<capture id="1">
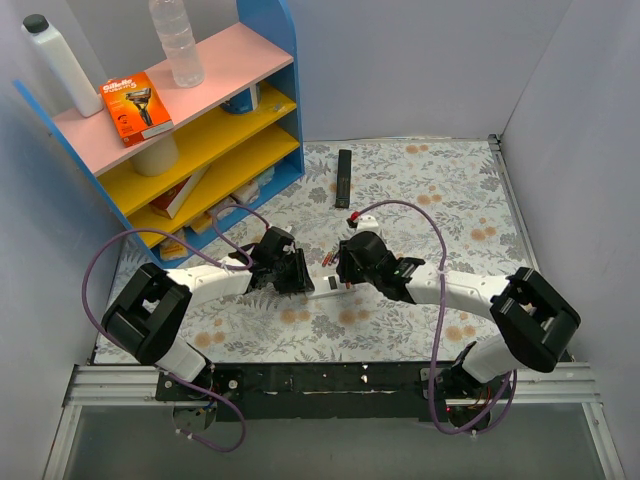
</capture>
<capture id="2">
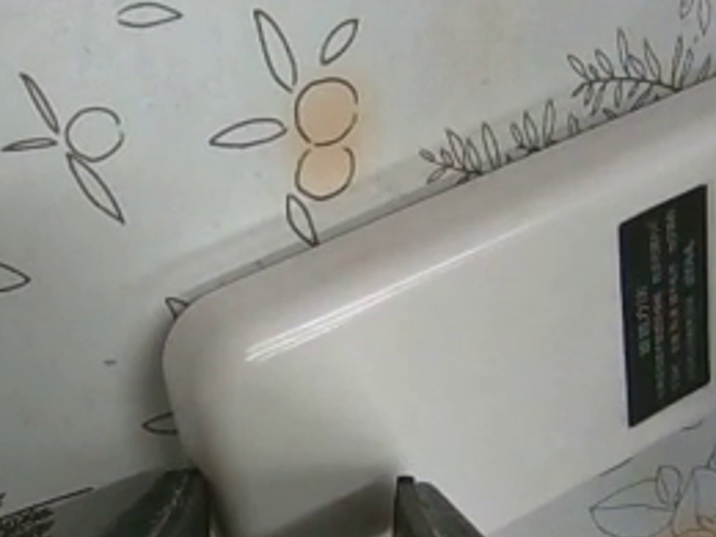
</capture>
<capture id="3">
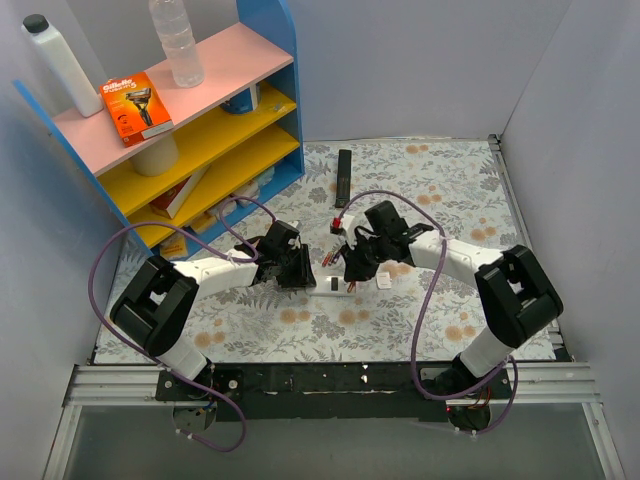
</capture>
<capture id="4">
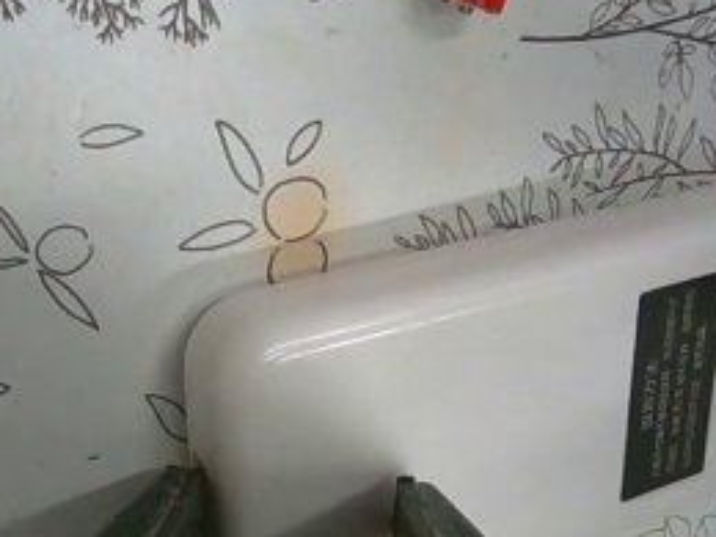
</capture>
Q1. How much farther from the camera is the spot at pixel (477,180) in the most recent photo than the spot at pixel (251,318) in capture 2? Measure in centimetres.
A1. 2.7 centimetres

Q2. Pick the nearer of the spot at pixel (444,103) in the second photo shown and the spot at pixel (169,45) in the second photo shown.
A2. The spot at pixel (169,45) in the second photo shown

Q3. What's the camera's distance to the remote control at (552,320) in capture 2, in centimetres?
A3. Approx. 15.4 centimetres

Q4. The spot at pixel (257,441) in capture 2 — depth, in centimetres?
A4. Approx. 13.5 centimetres

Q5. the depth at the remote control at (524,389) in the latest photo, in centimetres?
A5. Approx. 15.3 centimetres

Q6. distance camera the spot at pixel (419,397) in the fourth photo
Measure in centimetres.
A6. Approx. 14.5 centimetres

